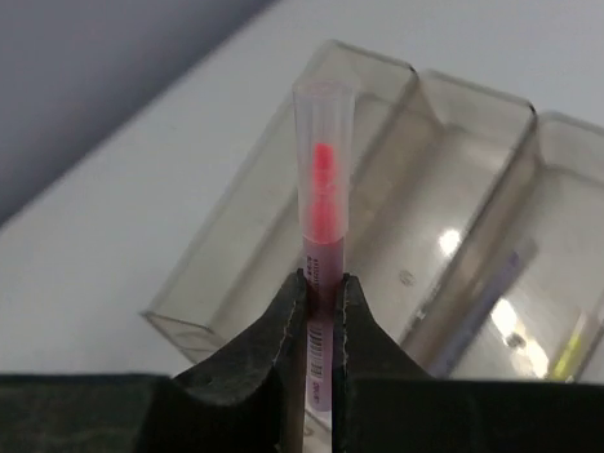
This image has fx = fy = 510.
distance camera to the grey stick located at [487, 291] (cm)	31.6
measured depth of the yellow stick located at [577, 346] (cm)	28.0
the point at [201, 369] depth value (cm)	8.0
